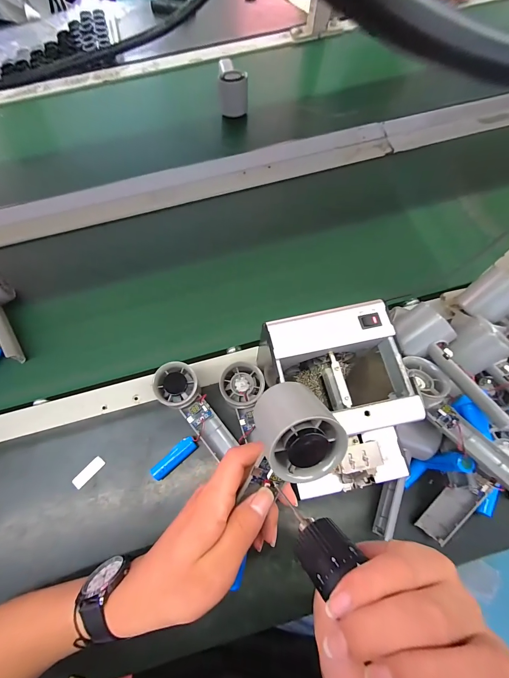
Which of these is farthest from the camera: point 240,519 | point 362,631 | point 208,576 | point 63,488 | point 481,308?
point 481,308

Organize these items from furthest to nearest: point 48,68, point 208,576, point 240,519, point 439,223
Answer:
point 48,68 > point 439,223 > point 240,519 > point 208,576

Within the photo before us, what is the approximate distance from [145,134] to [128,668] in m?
1.657

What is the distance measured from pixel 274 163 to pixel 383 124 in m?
0.235

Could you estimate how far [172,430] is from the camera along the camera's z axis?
0.415 meters

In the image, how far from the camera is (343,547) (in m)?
0.168

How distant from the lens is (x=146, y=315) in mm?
524

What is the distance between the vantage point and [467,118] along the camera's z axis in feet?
2.228

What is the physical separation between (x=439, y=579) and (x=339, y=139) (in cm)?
71.1

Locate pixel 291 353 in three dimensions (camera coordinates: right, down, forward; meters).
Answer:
(0.035, 0.016, 0.298)

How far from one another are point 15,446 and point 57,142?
1.326 metres

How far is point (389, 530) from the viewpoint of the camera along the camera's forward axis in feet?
1.102

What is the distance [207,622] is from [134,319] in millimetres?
441

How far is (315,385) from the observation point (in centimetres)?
38.2

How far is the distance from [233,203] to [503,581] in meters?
1.488

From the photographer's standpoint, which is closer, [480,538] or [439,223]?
[480,538]

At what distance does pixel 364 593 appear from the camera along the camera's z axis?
0.451 ft

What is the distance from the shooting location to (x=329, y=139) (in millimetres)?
645

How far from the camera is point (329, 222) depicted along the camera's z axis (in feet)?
1.931

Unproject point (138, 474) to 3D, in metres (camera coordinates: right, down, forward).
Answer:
(-0.157, 0.183, 0.373)

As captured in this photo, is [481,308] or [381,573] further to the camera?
[481,308]

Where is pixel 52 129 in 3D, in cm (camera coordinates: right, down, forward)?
(-77.9, -78.8, 118.0)

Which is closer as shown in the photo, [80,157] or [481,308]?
[481,308]
